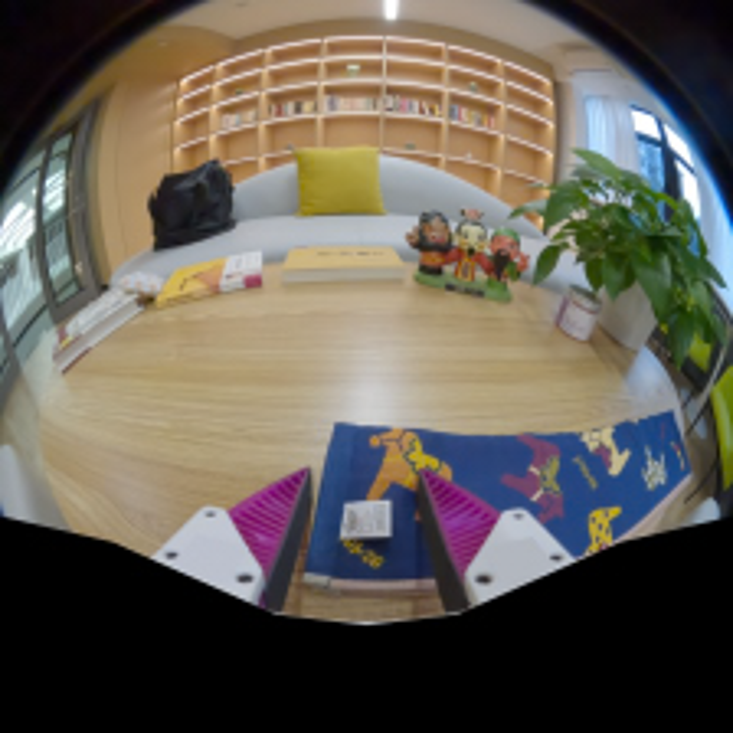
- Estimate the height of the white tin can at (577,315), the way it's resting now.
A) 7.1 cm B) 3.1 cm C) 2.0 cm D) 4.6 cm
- A)
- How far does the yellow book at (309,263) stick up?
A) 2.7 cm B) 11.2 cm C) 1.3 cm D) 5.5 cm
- A)
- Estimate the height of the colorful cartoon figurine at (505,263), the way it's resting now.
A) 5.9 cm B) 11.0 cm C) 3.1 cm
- B)
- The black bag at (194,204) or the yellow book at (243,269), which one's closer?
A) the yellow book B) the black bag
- A)
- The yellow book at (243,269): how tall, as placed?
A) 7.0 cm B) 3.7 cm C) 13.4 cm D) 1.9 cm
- D)
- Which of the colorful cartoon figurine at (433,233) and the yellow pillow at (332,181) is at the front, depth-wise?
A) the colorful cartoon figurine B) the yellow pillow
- A)
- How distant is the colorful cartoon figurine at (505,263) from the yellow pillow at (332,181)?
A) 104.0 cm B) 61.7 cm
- A)
